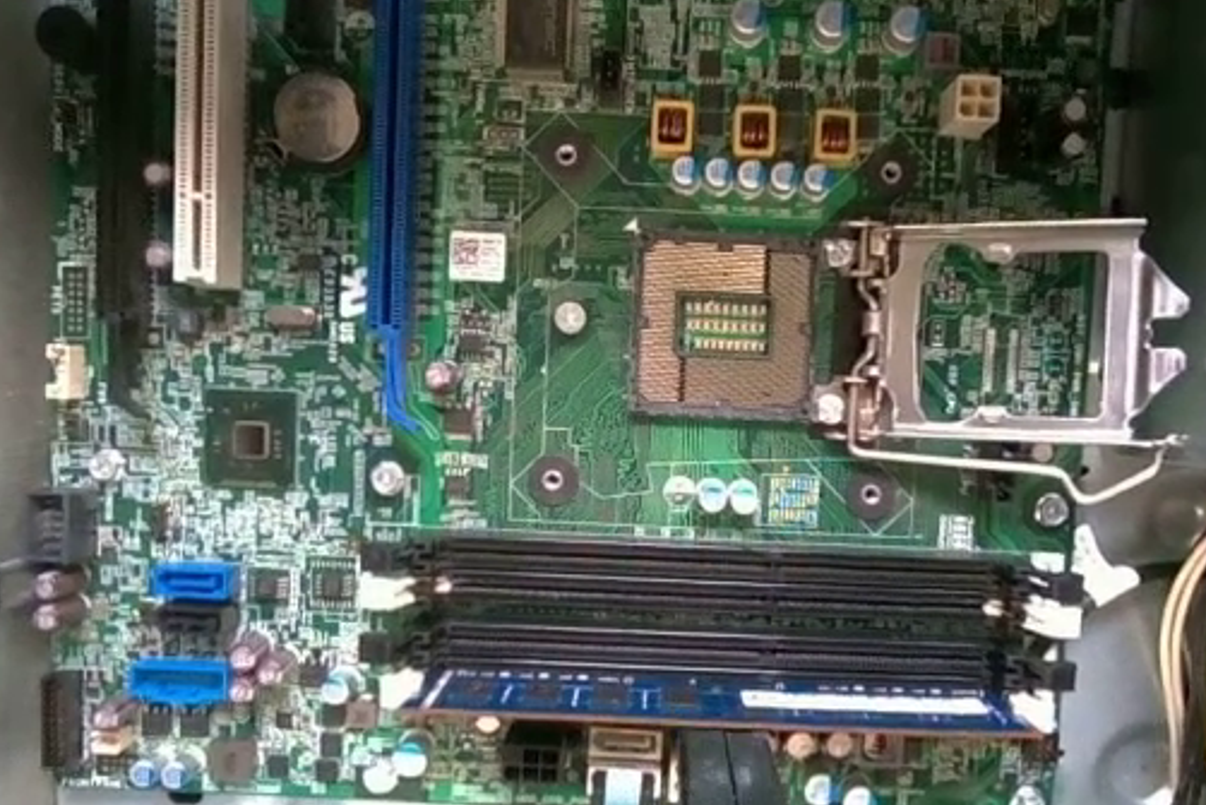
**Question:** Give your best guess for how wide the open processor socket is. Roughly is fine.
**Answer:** approximately 4 cm

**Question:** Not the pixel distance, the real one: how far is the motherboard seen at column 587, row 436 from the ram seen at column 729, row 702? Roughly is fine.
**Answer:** approximately 7 cm

